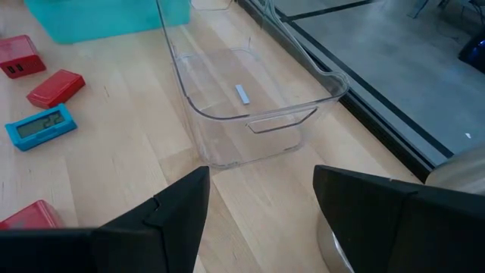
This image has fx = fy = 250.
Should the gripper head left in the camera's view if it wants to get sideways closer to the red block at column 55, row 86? yes
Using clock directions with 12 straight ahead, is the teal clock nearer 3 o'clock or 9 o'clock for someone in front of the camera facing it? 3 o'clock
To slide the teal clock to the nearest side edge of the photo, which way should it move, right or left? left
